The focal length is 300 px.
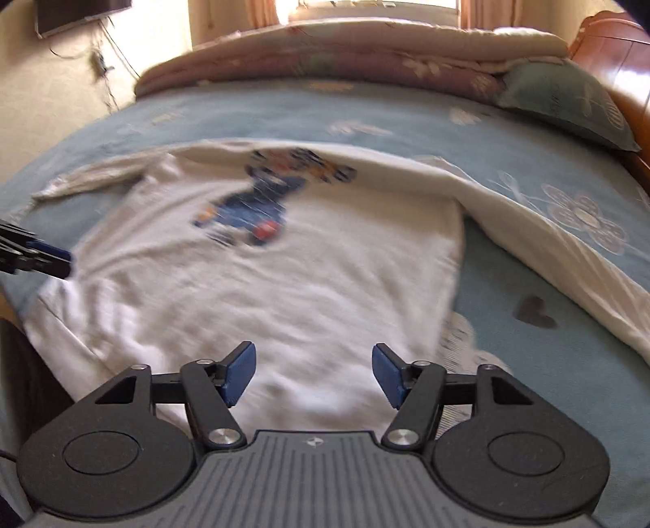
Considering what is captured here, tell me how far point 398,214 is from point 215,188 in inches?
8.87

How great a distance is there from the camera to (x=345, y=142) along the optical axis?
43.6 centimetres

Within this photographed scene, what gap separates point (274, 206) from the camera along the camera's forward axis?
0.319m

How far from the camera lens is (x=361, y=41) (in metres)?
0.728

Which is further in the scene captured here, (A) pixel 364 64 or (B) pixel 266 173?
(A) pixel 364 64

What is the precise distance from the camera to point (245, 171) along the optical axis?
38.0 cm

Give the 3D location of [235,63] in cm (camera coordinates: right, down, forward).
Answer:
(-30.2, -82.9, 92.2)

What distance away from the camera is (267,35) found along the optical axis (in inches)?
32.31

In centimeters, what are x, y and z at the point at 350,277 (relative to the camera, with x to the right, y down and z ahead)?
(2.9, -0.2, 24.3)

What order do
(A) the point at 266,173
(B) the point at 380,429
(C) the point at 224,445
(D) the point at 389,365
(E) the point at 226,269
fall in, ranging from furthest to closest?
(A) the point at 266,173, (E) the point at 226,269, (B) the point at 380,429, (D) the point at 389,365, (C) the point at 224,445

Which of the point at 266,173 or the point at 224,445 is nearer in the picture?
the point at 224,445

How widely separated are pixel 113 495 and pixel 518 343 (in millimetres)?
245

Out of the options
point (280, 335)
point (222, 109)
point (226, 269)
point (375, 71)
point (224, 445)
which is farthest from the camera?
point (375, 71)

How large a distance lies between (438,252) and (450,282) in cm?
3.4

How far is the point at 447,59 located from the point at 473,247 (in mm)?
797

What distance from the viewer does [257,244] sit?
0.905 feet

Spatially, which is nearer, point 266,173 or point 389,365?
point 389,365

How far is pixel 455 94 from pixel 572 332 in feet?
2.642

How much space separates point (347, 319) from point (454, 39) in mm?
922

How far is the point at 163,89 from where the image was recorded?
1099mm

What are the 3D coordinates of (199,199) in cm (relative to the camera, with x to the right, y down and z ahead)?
(-14.0, -9.8, 34.3)

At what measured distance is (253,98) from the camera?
2.285 ft

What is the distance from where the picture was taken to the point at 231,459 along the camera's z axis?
5.0cm
